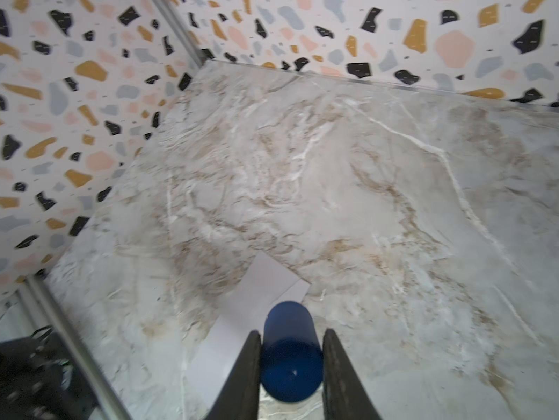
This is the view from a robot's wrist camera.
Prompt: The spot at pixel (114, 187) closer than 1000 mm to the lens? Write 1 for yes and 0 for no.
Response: 1

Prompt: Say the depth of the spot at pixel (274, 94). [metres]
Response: around 0.572 m

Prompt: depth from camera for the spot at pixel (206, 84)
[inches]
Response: around 27.2 in

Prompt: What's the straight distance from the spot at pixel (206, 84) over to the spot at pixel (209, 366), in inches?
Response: around 25.8 in

